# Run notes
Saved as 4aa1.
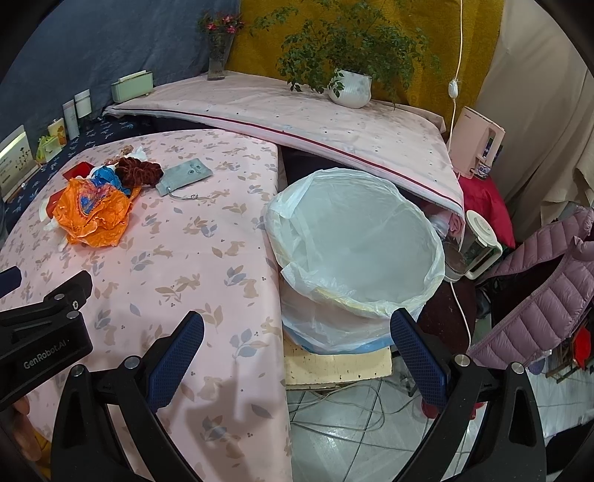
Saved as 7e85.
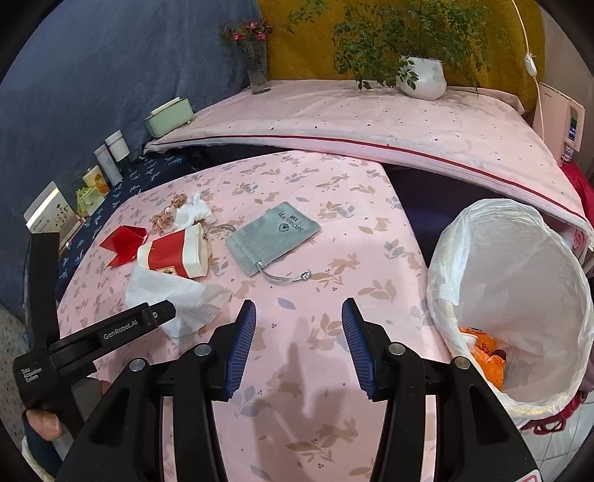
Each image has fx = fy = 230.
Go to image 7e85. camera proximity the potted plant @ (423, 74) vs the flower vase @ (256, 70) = The potted plant.
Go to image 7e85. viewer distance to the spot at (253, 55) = 77.9 cm.
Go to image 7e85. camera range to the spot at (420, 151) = 29.5 cm.
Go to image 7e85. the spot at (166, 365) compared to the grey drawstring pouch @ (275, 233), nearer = The spot at (166, 365).
